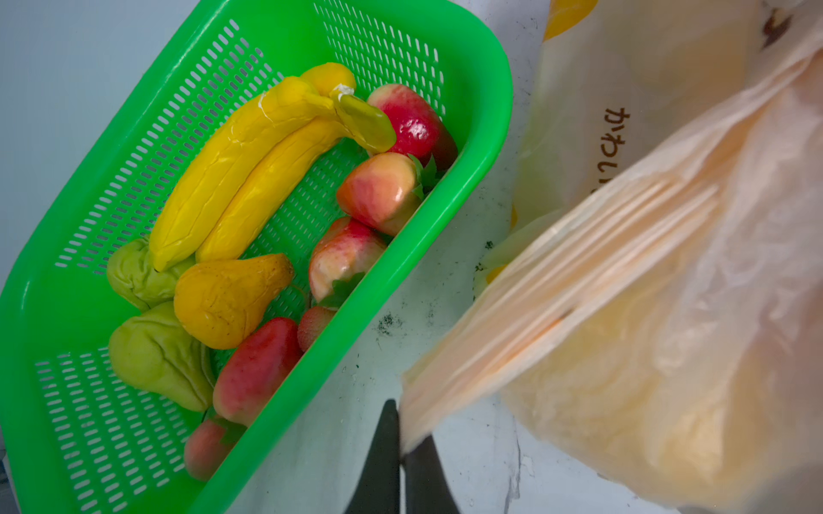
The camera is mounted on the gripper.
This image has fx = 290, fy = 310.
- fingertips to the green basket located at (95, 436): 11 inches
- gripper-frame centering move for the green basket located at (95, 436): 9 inches to the left, 5 inches down
